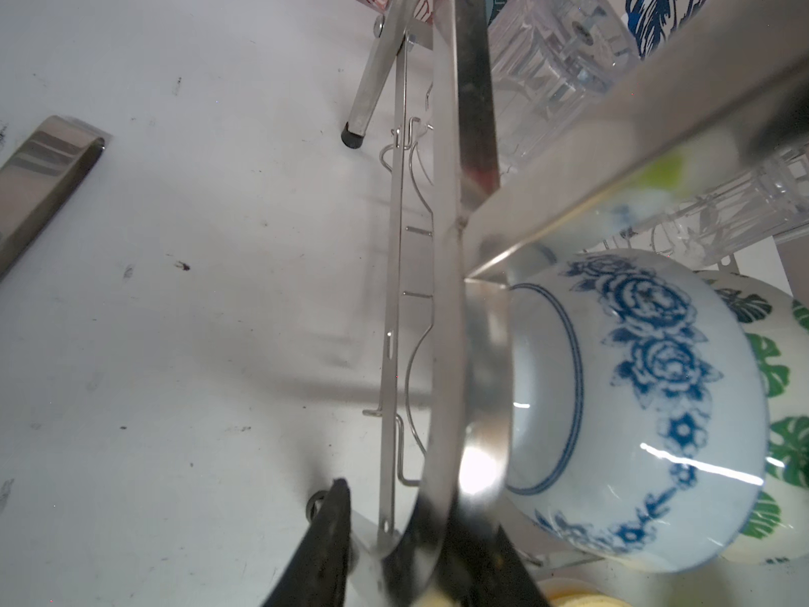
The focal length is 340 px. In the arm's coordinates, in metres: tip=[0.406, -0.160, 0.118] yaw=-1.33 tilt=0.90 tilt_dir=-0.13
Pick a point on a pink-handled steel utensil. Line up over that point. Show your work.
Pink-handled steel utensil: at (6, 210)
Spot straight below the gripper: (315, 463)
Offset right in the image ≈ -0.145 m
Offset up in the image ≈ 0.101 m
Image right, in the arm's axes = (cos(yaw), sin(yaw)) = (cos(-1.33), sin(-1.33)) = (0.238, -0.971)
Image up, in the arm's axes = (-sin(yaw), cos(yaw)) = (0.971, 0.238)
Move = offset right × image right + offset up × image up = -0.145 × (0.238, -0.971) + 0.101 × (0.971, 0.238) = (0.064, 0.165) m
Goal = tip + move = (0.406, -0.160) + (0.064, 0.165) = (0.470, 0.005) m
Length of the move = √(0.064² + 0.165²) = 0.177 m
Lined up before moving (within 0.02 m)? 0.177 ≥ 0.02, so no
